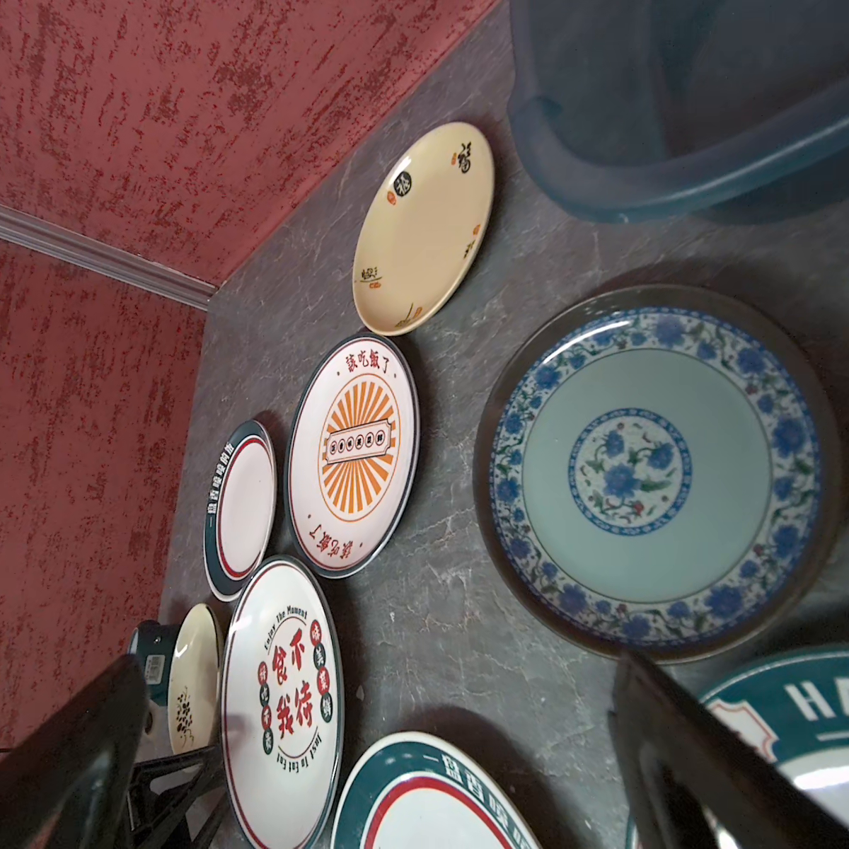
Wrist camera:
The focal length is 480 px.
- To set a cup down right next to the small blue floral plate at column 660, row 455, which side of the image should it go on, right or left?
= right
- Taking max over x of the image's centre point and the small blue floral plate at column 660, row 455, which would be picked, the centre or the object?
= the object
